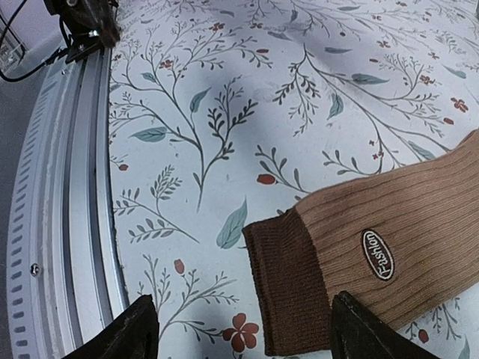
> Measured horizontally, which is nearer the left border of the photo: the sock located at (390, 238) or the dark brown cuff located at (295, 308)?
the dark brown cuff
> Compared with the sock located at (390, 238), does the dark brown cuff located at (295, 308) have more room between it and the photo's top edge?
yes
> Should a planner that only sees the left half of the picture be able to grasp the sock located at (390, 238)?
no
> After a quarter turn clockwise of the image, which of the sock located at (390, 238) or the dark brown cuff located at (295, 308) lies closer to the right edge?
the sock
